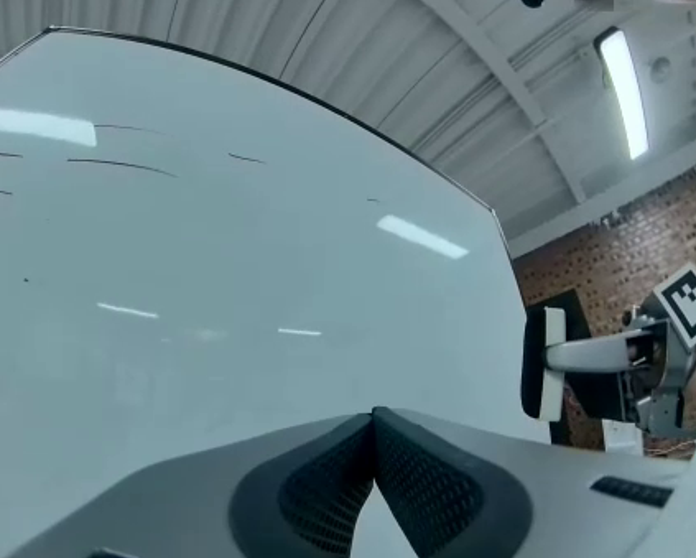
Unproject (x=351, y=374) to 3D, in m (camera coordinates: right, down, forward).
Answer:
(0.002, 0.094, 0.233)

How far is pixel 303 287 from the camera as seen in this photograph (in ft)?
0.805

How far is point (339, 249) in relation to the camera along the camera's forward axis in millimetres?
292

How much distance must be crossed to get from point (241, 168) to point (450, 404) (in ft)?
1.275

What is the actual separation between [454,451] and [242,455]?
2.65 inches

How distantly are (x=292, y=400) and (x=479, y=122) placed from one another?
202.8 centimetres

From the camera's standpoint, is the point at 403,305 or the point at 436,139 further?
the point at 436,139

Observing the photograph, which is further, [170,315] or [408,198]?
[408,198]

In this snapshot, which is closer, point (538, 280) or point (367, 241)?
point (367, 241)

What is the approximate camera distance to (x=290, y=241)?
0.259 metres

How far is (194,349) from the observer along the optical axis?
171mm

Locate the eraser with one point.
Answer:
(545, 361)

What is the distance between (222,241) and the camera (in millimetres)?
219

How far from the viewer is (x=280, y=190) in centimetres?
28.1

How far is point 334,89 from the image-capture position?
4.302 ft

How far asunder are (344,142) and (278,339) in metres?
0.350

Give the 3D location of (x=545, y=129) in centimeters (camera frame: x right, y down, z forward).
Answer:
(142.4, -114.1, 137.5)

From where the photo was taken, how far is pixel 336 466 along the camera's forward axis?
74 millimetres
